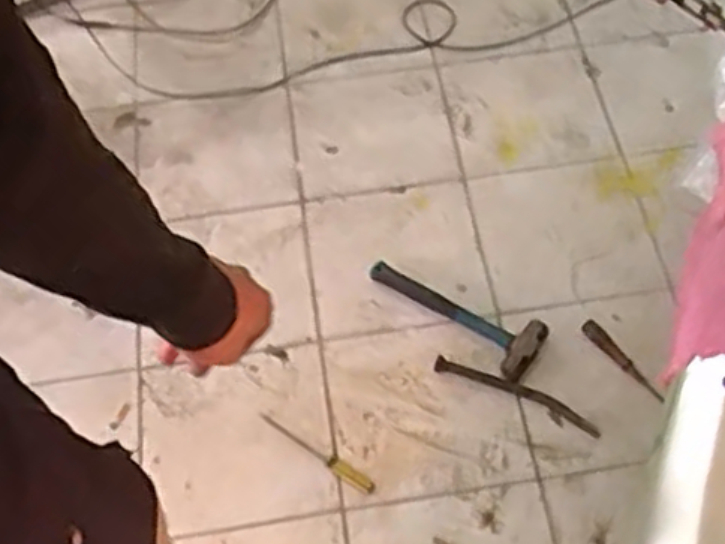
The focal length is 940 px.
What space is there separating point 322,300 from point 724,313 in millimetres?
886

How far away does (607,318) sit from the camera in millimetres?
1633

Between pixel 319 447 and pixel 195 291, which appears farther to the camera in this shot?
pixel 319 447

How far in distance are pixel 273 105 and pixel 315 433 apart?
801 millimetres

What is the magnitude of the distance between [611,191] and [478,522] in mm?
721

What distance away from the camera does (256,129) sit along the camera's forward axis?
194.3 cm

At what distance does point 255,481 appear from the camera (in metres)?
1.493

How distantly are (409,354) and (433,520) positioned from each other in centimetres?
29.7

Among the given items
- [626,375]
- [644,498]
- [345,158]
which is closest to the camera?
[644,498]

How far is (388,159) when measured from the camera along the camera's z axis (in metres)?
1.847

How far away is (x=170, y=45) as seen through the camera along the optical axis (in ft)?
6.615

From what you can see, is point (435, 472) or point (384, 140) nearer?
point (435, 472)

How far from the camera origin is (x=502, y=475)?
1.453 m

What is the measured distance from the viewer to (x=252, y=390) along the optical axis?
5.109ft

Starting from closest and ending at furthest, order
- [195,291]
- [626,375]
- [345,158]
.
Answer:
1. [195,291]
2. [626,375]
3. [345,158]

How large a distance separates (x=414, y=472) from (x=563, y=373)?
1.015 ft

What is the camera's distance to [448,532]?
1.397 meters

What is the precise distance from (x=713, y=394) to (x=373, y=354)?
810mm

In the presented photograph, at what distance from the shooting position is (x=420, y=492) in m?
1.438

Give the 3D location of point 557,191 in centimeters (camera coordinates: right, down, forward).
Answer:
(38.3, -15.6, 182.4)

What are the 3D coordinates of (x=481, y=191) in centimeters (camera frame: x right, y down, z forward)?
(24.4, -16.2, 190.7)

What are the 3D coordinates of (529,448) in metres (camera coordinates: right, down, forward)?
(0.270, 0.285, 1.484)
